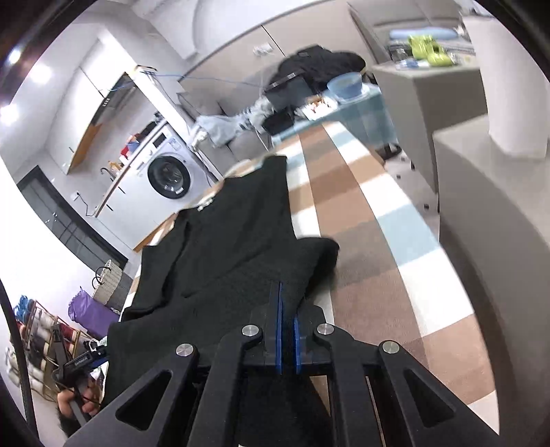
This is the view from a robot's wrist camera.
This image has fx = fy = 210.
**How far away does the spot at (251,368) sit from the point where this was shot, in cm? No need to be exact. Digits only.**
7

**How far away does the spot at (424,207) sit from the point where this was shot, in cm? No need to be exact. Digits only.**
65

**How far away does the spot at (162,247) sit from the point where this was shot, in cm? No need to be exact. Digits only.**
51

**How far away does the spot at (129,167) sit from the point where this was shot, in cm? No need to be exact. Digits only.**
173

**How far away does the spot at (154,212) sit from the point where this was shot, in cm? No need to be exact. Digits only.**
211

